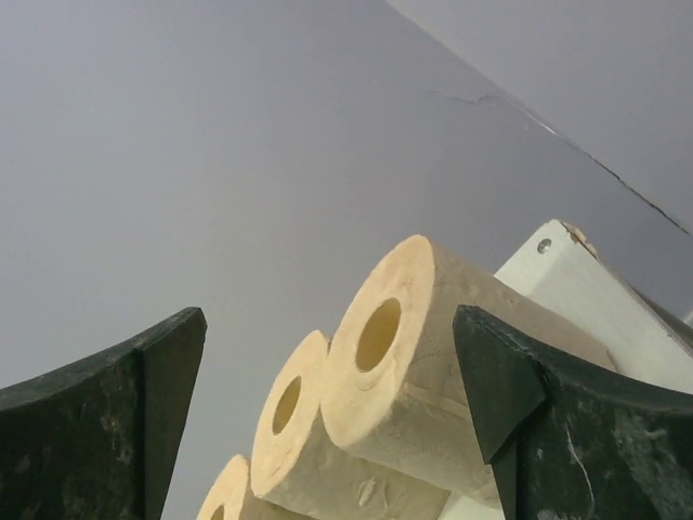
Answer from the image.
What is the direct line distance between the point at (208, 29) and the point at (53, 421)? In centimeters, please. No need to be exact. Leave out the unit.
41
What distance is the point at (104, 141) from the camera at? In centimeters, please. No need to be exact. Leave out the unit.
42
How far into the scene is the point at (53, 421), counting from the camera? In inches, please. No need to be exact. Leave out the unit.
3
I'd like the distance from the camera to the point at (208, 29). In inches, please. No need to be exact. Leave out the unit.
15
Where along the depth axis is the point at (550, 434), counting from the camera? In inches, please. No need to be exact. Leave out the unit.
3
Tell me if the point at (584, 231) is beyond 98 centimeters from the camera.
no
